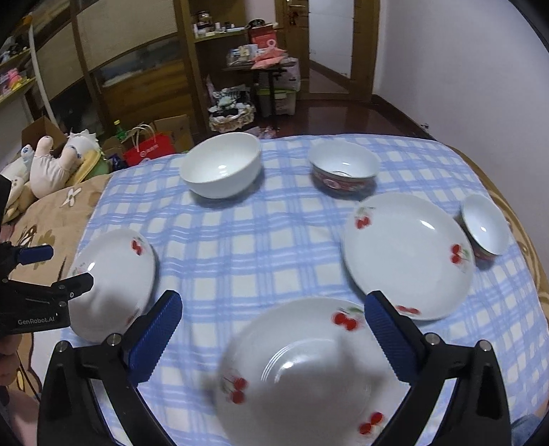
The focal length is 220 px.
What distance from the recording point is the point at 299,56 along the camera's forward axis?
4.741ft

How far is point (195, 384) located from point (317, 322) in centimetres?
14.7

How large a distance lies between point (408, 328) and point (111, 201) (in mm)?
498

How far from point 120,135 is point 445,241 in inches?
54.18

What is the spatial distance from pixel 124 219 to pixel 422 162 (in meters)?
0.59

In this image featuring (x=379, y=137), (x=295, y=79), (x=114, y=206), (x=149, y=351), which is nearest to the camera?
(x=149, y=351)

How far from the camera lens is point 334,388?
0.17 meters

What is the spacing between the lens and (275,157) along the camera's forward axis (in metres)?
0.41

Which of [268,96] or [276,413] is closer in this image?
[276,413]

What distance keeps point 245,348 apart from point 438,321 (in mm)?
222

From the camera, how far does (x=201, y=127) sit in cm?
124.1

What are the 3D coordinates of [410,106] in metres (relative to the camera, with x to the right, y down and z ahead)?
(1.105, -0.953, 1.349)

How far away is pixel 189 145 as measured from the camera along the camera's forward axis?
1.14 metres

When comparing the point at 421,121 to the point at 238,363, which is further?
the point at 421,121

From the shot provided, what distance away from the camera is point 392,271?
238mm

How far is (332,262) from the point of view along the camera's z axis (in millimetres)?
254

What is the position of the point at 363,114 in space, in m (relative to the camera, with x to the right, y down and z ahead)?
(0.782, -0.954, 1.647)

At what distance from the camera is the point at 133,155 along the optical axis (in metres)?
0.81

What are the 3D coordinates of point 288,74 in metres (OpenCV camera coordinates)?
(0.093, -0.998, 1.226)

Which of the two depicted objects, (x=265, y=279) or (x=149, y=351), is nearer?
(x=149, y=351)

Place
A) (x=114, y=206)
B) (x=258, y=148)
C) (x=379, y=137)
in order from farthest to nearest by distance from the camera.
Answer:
(x=379, y=137), (x=114, y=206), (x=258, y=148)

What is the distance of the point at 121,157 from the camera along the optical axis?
0.85 metres

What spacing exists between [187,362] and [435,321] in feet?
0.94
